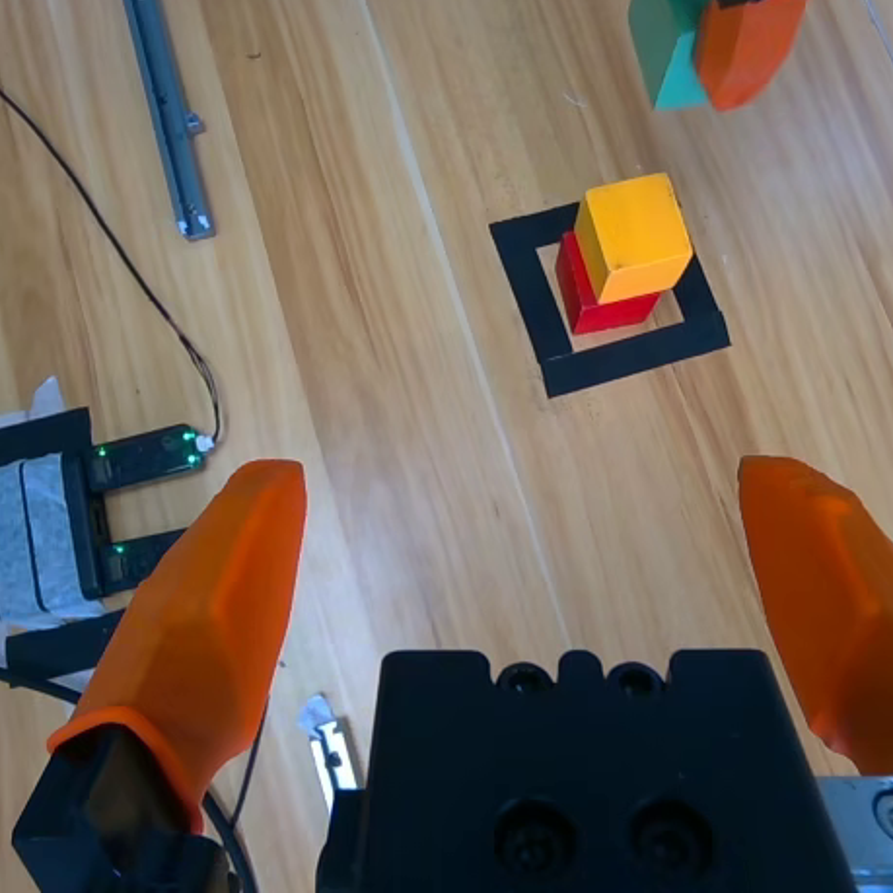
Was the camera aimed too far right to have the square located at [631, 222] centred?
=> No.
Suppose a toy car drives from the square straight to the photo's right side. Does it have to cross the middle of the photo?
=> No.
